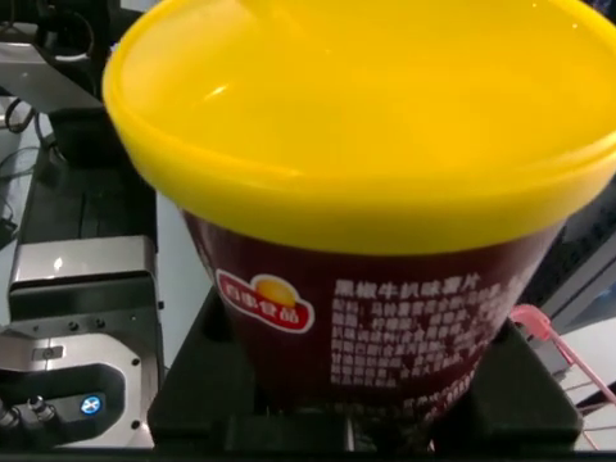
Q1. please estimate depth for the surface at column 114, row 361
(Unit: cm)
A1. It's about 35.5 cm away.

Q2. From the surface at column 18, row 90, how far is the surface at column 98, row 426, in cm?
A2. Roughly 32.0 cm.

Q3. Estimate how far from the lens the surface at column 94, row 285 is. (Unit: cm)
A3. Roughly 39.8 cm from the viewpoint.

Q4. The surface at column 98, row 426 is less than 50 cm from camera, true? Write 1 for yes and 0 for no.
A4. 1

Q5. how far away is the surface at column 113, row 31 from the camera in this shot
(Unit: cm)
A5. Its depth is about 39.5 cm.

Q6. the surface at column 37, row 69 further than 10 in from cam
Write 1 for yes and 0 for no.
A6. 1

